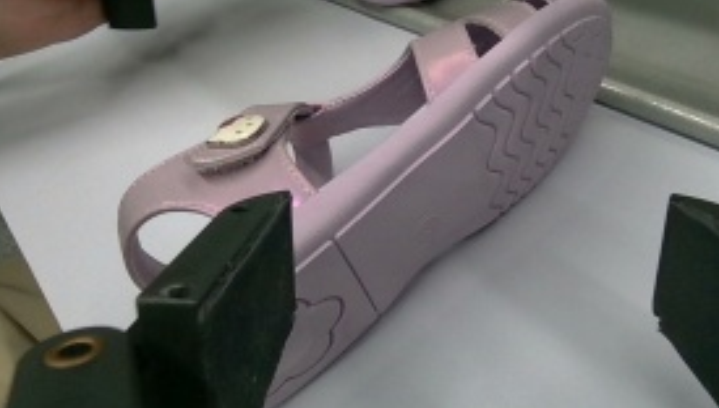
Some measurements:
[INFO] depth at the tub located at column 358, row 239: not in view
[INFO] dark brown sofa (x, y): dark brown sofa not found
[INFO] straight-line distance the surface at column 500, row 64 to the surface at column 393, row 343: 8.9 centimetres
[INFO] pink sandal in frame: yes
